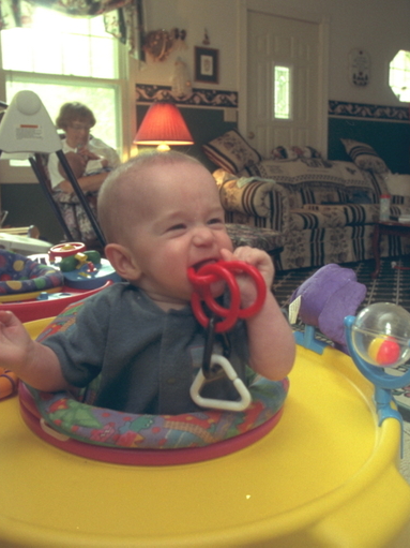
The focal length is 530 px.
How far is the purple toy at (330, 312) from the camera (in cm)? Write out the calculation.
Edges: (331, 264), (347, 352)
Actual size ≈ 15.3 cm
Size in the image = √((347 - 331)² + (352 - 264)²) = 89 px
Distance = focal length · actual size / size in the image = 530 · 15.3 / 89 = 91.1 cm
